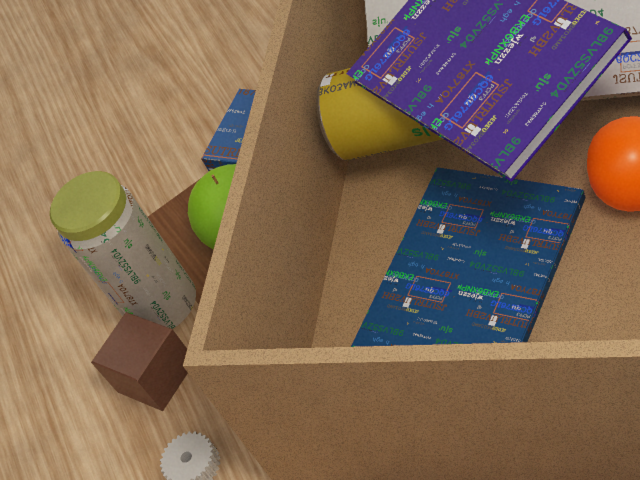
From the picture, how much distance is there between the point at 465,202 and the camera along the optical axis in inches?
40.09

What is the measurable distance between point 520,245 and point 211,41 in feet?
1.484

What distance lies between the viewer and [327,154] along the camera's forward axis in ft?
3.458

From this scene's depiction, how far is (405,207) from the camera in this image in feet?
3.447

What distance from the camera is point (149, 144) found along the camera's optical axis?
1.208 metres

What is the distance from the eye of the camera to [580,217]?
0.986 meters

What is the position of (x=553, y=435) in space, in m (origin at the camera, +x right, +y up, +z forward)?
(0.151, -0.126, 0.801)

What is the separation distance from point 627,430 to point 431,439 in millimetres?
132

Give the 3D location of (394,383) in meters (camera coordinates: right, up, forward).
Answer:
(0.047, -0.090, 0.780)

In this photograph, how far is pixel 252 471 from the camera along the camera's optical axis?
3.106ft

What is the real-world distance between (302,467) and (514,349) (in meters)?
0.237

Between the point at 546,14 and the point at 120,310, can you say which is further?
the point at 120,310

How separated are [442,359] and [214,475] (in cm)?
28.1

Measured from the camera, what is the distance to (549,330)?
93.3 centimetres

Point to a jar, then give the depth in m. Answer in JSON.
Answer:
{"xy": [122, 249], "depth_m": 0.968}

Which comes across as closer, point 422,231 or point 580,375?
point 580,375

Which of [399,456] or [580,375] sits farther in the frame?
[399,456]

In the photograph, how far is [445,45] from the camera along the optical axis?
0.938 m

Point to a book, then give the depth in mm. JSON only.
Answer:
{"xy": [490, 71], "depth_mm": 901}
